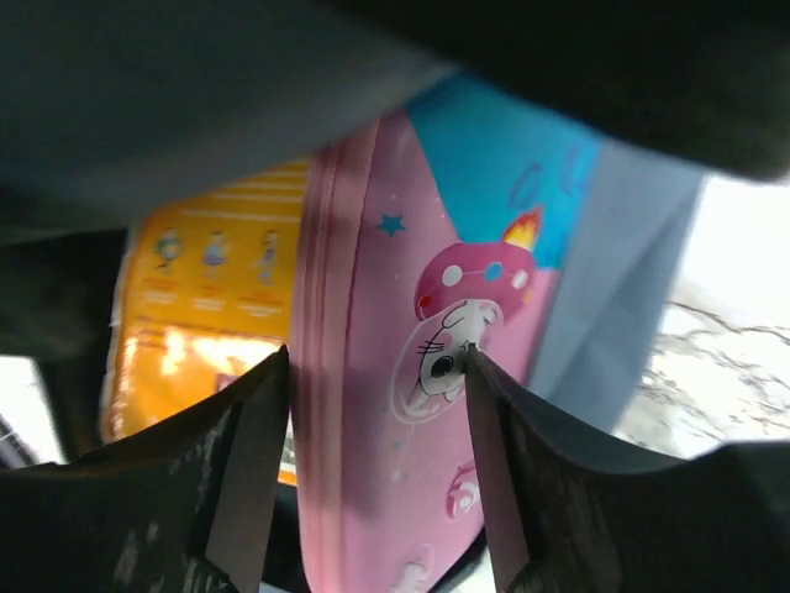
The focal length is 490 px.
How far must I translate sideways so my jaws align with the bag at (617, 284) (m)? right by 0.109 metres
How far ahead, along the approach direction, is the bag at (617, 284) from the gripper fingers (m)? around 0.068 metres
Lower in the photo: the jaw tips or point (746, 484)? point (746, 484)
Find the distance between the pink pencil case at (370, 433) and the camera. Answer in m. around 0.130 metres
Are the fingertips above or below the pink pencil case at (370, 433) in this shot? above
